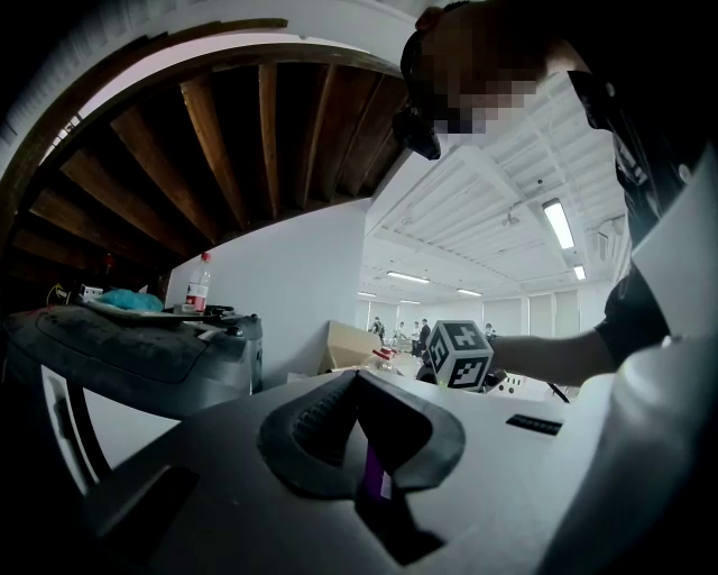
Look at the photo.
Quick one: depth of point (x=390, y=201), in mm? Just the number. 1608
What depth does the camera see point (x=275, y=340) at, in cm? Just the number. 131.1
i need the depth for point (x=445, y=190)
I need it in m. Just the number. 1.588
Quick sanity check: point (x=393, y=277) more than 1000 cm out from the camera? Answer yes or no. no
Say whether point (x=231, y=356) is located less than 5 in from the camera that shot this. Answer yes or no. no
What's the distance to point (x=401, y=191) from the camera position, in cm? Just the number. 144.2
